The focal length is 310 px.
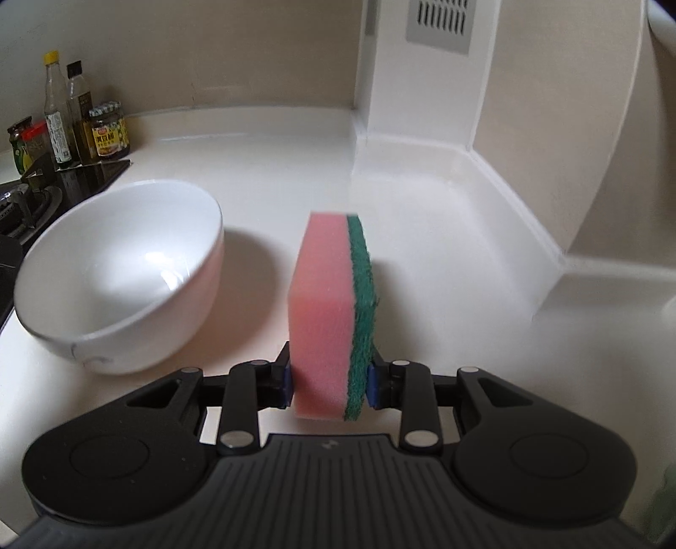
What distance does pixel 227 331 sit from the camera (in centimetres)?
20.7

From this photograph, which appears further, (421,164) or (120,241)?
(421,164)

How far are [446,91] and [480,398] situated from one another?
0.375 metres

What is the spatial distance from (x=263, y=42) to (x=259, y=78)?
0.209ft

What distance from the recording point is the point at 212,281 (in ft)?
0.533

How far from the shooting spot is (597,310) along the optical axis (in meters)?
0.231

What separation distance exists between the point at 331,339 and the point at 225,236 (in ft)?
0.697

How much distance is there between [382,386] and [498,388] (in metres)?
0.038

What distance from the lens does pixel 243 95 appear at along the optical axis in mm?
452

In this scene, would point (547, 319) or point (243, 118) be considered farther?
point (243, 118)

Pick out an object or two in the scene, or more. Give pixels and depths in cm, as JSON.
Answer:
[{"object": "pink foam sponge", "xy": [323, 312], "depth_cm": 10.6}, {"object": "glossy round white bowl", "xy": [122, 270], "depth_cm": 22.2}]

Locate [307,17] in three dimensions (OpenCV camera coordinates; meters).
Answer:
(-0.034, -0.388, 0.365)

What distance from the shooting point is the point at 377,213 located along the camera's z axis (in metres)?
0.332

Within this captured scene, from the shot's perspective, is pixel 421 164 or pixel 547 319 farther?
pixel 421 164

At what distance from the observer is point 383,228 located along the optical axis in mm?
312

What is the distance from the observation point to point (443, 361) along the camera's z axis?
0.200 metres

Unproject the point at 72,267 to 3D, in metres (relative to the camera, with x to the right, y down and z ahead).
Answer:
(-0.201, -0.004, 0.186)

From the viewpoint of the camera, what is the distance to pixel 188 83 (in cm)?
42.6
